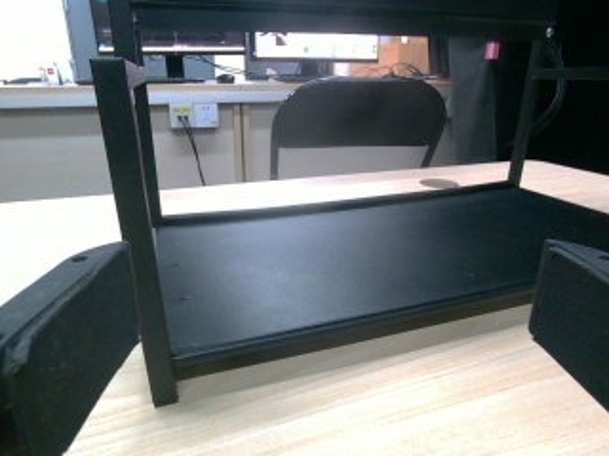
depth from camera for the spot at 379,97
[centimeters] Roughly is fine. 101 centimeters.
What's the camera-distance offset of the spot at 193,299 beyond the spot at 541,335, in centimeters? Roughly is fine. 15 centimeters.
What's the straight distance from the spot at 263,200 over to the spot at 65,80, in centimeters? Roughly is fine. 140 centimeters.
The spot at 208,179 from the spot at 299,223, distance, in centimeters? Roughly is fine. 128 centimeters.
Which of these is closer to the viewer: the spot at 263,200 or the spot at 208,179? The spot at 263,200.
